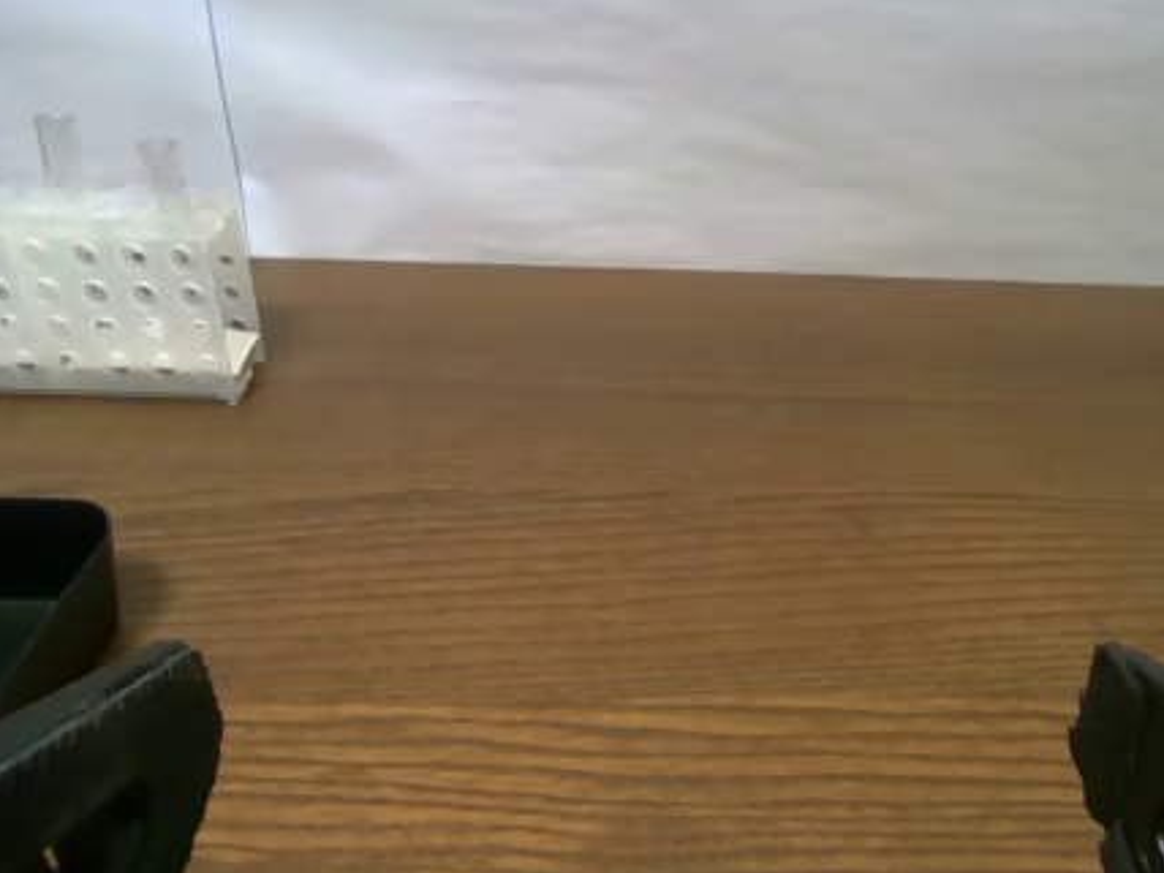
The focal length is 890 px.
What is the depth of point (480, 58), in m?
0.546
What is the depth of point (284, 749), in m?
0.284
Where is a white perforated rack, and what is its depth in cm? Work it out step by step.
Position in the image: (23, 289)
Endpoints: (24, 389), (27, 188)
Apparent size = √((27 − 24)² + (389 − 188)²) = 201 px
Real size ≈ 9.7 cm
Distance from the camera = focal length × real size ÷ apparent size = 890 × 9.7 ÷ 201 = 43.0 cm
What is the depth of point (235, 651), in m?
0.316
